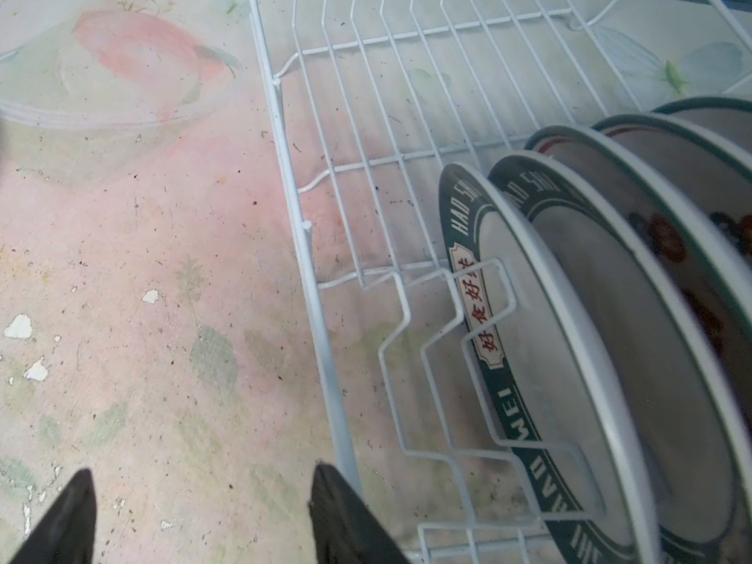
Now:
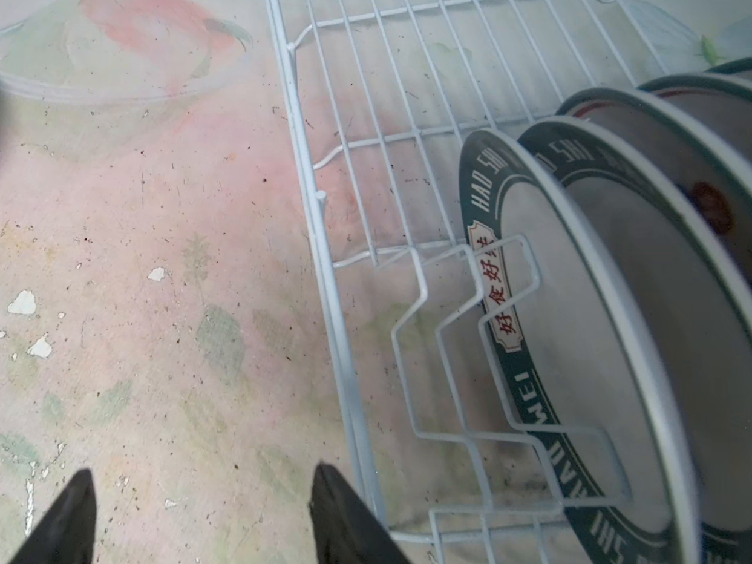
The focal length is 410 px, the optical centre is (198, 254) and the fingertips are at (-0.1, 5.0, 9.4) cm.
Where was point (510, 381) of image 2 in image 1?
[494, 397]
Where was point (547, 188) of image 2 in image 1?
[510, 221]
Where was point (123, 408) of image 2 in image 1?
[118, 430]
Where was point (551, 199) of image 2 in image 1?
[514, 231]
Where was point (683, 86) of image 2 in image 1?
[633, 124]
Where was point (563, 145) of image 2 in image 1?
[532, 176]
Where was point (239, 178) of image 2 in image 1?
[230, 201]
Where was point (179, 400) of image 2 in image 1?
[174, 421]
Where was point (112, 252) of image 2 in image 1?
[107, 275]
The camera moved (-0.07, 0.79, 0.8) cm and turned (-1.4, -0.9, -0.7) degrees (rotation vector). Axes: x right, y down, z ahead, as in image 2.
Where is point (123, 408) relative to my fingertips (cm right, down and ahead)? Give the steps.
Same point in image 1: (118, 430)
Lens distortion: small
With the camera's turn undone = (118, 430) rotated by (1.4, 0.9, 0.7) degrees = (123, 417)
Parallax in y = 417 − 408 = 9 px, too small to triangulate
Depth by eye ≈ 27.0 cm
Right of the camera ≈ -5.0 cm
Down from the camera ≈ 9.4 cm
Offset = (right, down, depth) − fingertips = (-5.0, 9.4, 27.0) − (-0.1, 5.0, 9.4) = (-4.9, 4.4, 17.6) cm
Would closing now pinch that exact spot? no
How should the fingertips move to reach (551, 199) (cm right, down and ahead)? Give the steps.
Same point in image 1: (514, 231)
Lens distortion: small, but non-square pixels can throw off triangulation
Depth by eye ≈ 13.7 cm
Right of the camera = (x − centre x) × depth / focal length = (551 − 198) × 13.7 / 410 = 11.8 cm
Down from the camera = (y − centre y) × depth / focal length = (199 − 254) × 13.7 / 410 = -1.8 cm
Offset = (right, down, depth) − fingertips = (11.8, -1.8, 13.7) − (-0.1, 5.0, 9.4) = (11.9, -6.8, 4.3) cm
Would closing now pinch that exact spot? no
